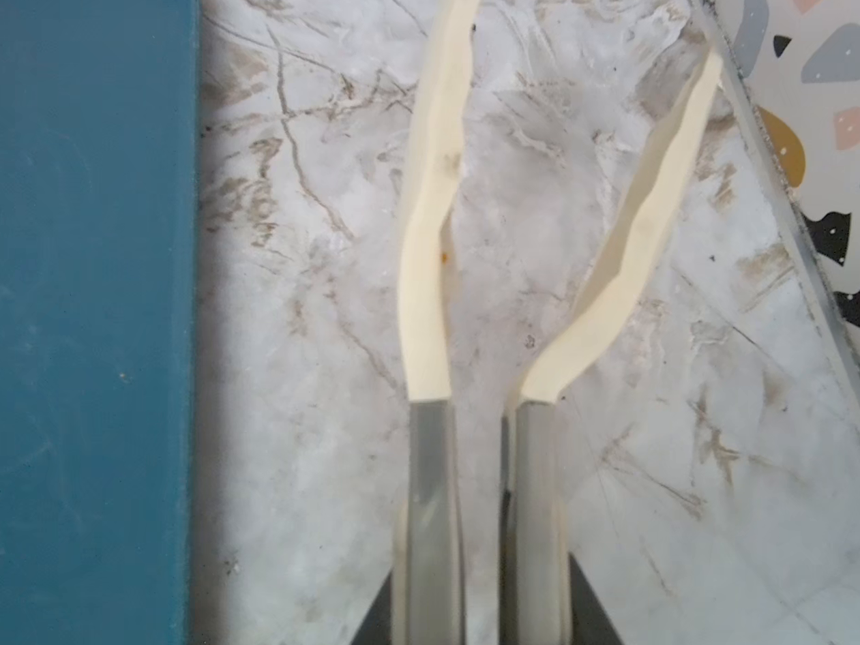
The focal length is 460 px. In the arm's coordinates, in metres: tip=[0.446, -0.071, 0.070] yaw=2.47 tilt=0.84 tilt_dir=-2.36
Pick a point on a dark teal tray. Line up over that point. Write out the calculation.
Dark teal tray: at (20, 27)
Going straight down, the gripper lands at: (459, 553)
Error right in the picture ~ -0.168 m
Error up in the picture ~ 0.171 m
Picture right, in the arm's axes = (cos(yaw), sin(yaw)) = (cos(2.47), sin(2.47)) = (-0.783, 0.622)
Picture up, in the arm's axes = (-sin(yaw), cos(yaw)) = (-0.622, -0.783)
Move = error right * picture right + error up * picture up = -0.168 * (-0.783, 0.622) + 0.171 * (-0.622, -0.783) = (0.025, -0.238) m
Target = tip + move = (0.446, -0.071) + (0.025, -0.238) = (0.471, -0.309) m
Distance to move = sqrt(0.025**2 + (-0.238)**2) = 0.239 m
Lined up to begin with (within 0.02 m)? 0.239 >= 0.02, so no
